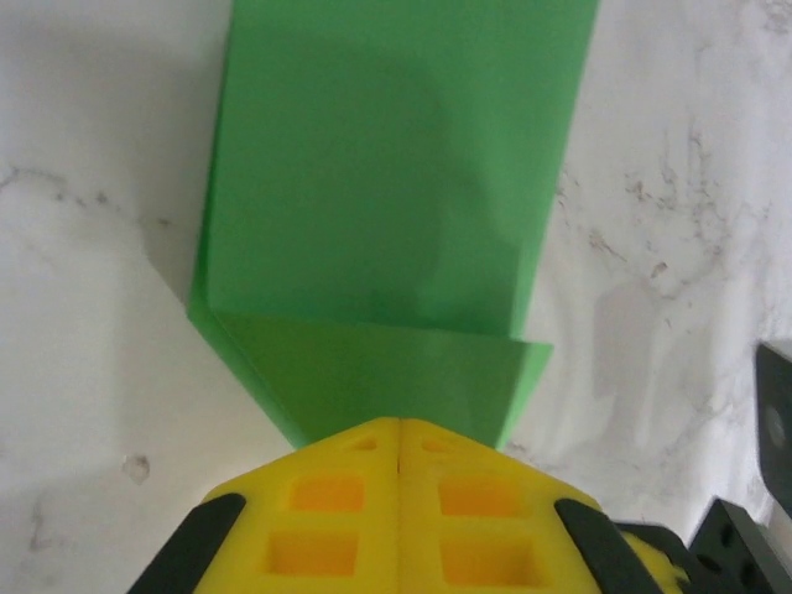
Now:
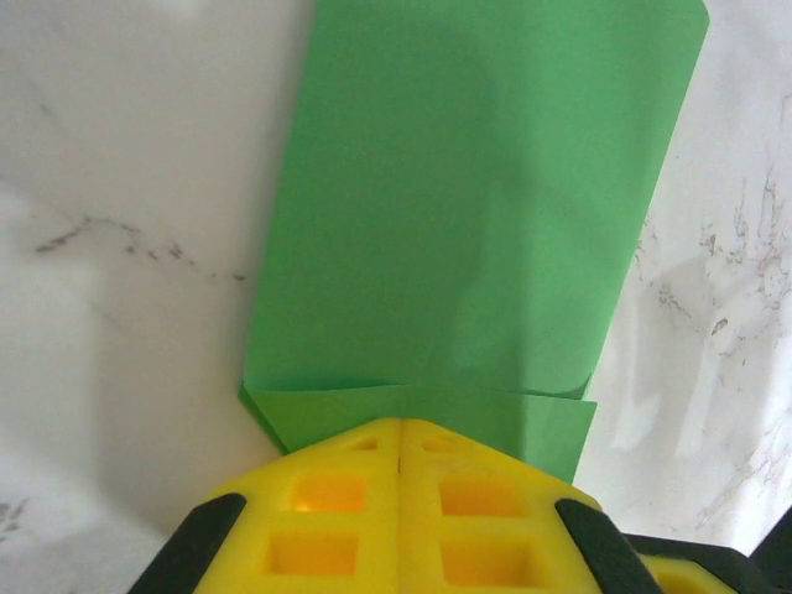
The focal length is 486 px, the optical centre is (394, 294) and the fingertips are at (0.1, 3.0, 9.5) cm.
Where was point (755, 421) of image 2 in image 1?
[710, 364]
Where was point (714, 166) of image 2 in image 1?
[631, 117]
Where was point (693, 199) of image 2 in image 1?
[613, 148]
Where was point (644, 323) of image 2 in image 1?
[576, 265]
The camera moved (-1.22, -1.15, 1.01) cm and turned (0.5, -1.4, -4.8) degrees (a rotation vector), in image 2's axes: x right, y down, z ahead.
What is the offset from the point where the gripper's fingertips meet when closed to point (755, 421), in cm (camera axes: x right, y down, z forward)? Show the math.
Same point in image 1: (710, 364)
Lens distortion: small
Without the rotation = (710, 364) rotated by (-0.5, 1.4, 4.8) degrees = (720, 397)
Disparity in x = 720 - 755 = -35 px
Pixels from centre = 720 - 394 = 326 px
Depth = (focal length × move right - pixels from centre × move ahead) / disparity = (486 × (-1.22) - 326 × 1.01) / (-35) = (-592.92 - 329.26) / (-35) = -922.18 / (-35) = 26.3 cm
Right of the camera ≈ 19.8 cm
Down from the camera ≈ 6.9 cm
Offset = (right, down, depth) - fingertips = (19.8, 6.9, 26.3) - (0.1, 3.0, 9.5) = (19.7, 3.9, 16.8) cm
Between the fingers? no
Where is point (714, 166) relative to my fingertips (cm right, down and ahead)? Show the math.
Same point in image 1: (631, 117)
Lens distortion: small
Without the rotation = (631, 117) rotated by (-0.5, 1.4, 4.8) degrees = (659, 141)
Disparity in x = 659 - 714 = -55 px
Pixels from centre = 659 - 394 = 265 px
Depth = (focal length × move right - pixels from centre × move ahead) / disparity = (486 × (-1.22) - 265 × 1.01) / (-55) = (-592.92 - 267.65) / (-55) = -860.57 / (-55) = 15.6 cm
Right of the camera ≈ 10.4 cm
Down from the camera ≈ -4.2 cm
Offset = (right, down, depth) - fingertips = (10.4, -4.2, 15.6) - (0.1, 3.0, 9.5) = (10.3, -7.2, 6.1) cm
Between the fingers? no
